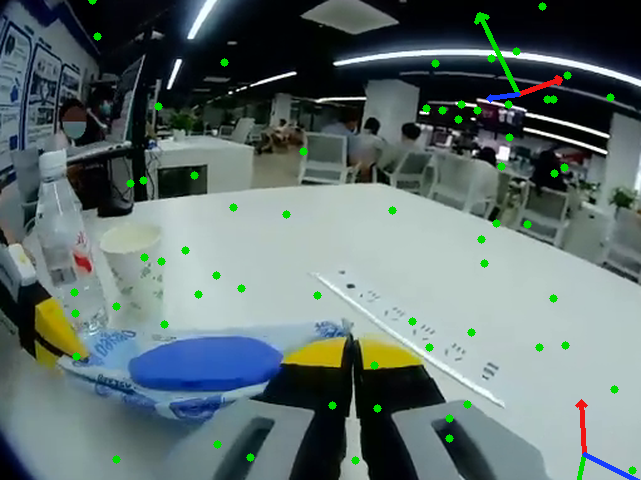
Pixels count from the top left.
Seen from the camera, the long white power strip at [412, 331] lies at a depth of 27.7 cm.
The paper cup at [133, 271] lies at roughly 20.8 cm from the camera.
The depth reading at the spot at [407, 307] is 31.9 cm.
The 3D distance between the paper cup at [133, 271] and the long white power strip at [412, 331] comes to 29.8 cm.
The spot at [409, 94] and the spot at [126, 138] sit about 462.7 cm from each other.
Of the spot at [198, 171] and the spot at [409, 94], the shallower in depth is the spot at [198, 171].
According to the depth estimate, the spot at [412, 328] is 28.0 cm from the camera.
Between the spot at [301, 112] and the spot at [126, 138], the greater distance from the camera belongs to the spot at [301, 112].
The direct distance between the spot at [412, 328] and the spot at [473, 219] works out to 61.8 cm.
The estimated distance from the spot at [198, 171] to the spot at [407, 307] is 202.1 cm.
